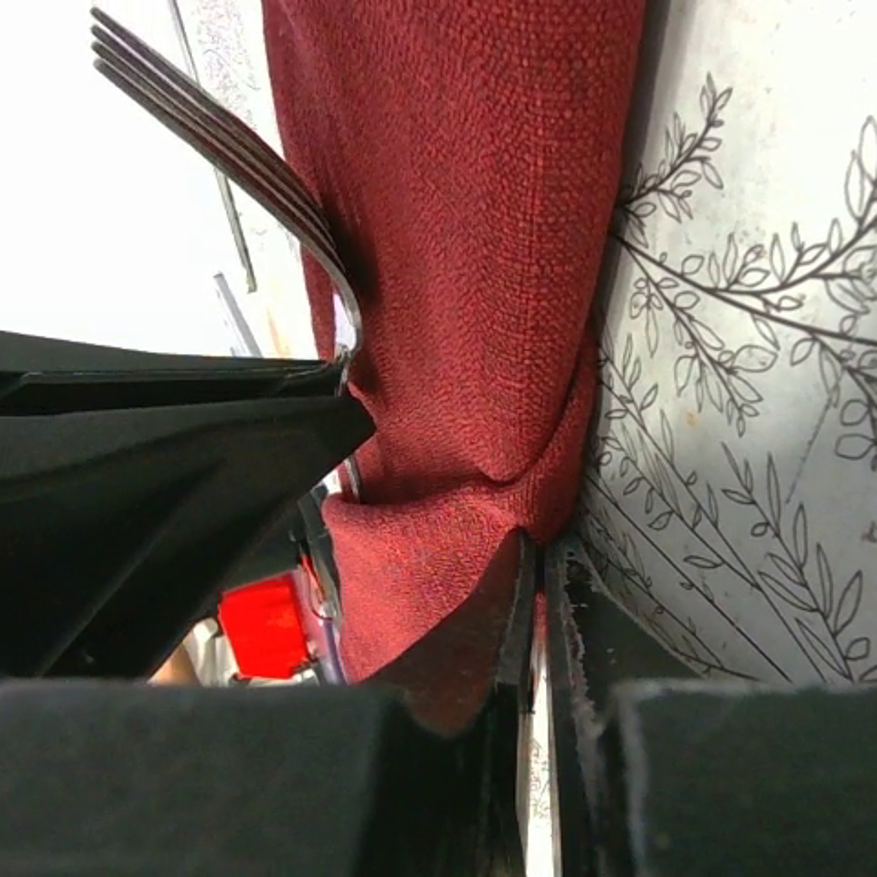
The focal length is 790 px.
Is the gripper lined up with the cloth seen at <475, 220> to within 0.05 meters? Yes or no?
No

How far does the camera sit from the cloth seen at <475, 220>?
0.108 meters

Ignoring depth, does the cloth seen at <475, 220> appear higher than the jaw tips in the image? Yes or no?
Yes

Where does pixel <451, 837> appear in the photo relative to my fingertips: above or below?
Below

